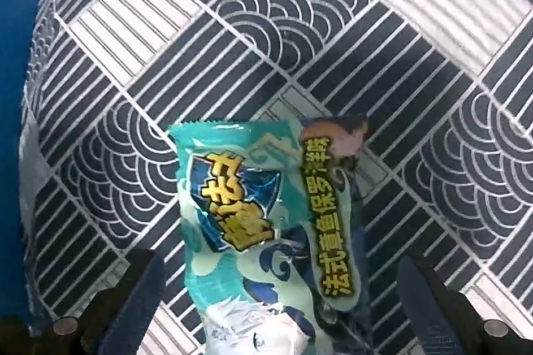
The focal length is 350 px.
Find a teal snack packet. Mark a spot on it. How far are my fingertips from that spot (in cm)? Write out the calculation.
Where the fingertips would meet: pixel (283, 262), depth ≈ 12.9 cm
Teal snack packet: pixel (268, 194), depth ≈ 15.9 cm
Forward = object depth - fingertip depth = 15.9 - 12.9 = 3.0 cm
Right of the fingertips ≈ -0.7 cm
Down from the fingertips ≈ -2.4 cm
Distance = √(forward² + right² + down²) = √(3.0² + (-0.7)² + (-2.4)²) = 3.9 cm
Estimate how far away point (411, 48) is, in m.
0.18
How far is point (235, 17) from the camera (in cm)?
19.3
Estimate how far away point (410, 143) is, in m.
0.17
